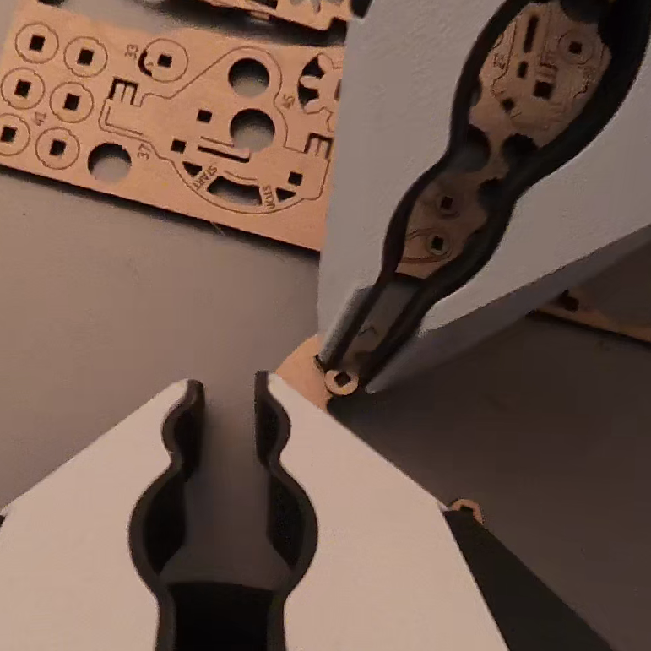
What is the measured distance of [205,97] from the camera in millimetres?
174

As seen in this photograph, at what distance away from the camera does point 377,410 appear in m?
0.162

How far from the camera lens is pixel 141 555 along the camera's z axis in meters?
0.084

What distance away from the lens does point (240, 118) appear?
0.178 metres

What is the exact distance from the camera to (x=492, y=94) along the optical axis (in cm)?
18.9

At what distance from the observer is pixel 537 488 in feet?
0.539

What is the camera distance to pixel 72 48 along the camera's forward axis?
0.171 metres

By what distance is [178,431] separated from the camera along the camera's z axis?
115mm
